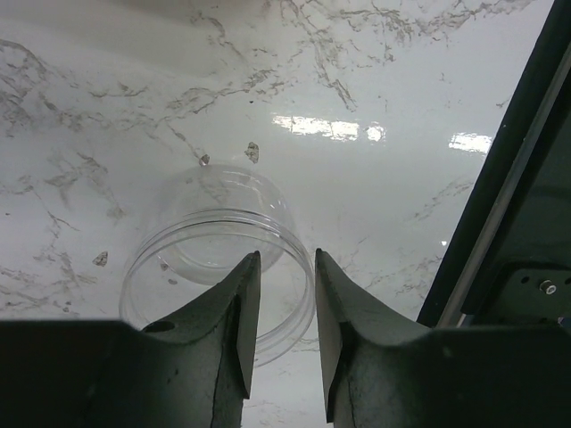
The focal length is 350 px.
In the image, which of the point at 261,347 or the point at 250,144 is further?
the point at 261,347

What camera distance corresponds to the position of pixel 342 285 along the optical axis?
0.336 feet

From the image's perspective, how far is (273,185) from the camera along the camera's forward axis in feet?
0.631

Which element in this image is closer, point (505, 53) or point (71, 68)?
point (71, 68)

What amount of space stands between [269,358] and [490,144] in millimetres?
206

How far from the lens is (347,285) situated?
0.103 metres

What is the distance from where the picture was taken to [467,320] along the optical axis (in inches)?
11.01

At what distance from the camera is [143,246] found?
0.196m

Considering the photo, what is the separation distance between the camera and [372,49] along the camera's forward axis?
0.167 meters

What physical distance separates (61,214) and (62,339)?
6.91 inches

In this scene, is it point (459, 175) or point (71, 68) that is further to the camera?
point (459, 175)

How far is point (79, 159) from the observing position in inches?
6.61

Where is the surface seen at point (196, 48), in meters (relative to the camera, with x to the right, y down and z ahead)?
(-0.042, -0.074, 0.154)

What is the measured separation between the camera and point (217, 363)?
0.065 metres

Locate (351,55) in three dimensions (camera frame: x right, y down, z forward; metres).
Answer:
(0.029, -0.077, 0.167)

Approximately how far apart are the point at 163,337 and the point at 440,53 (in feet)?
0.590

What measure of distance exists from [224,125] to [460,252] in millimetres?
186
